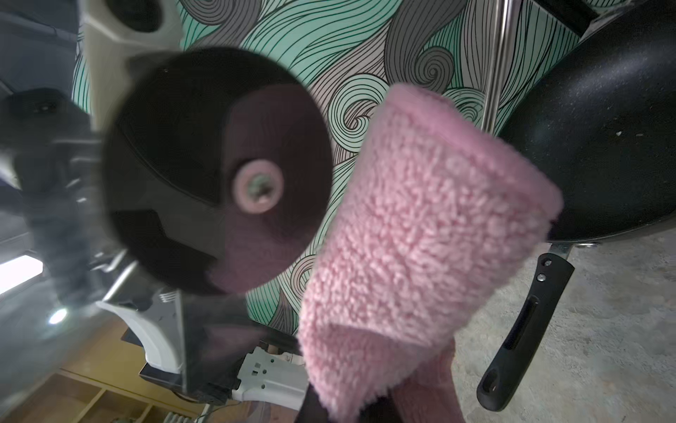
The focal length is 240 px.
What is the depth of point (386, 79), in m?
0.542
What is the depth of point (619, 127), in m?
0.339
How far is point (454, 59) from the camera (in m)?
0.526
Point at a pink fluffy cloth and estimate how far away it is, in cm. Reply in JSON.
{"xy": [449, 209], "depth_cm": 5.0}
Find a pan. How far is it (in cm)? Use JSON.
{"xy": [592, 125], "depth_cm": 36.8}
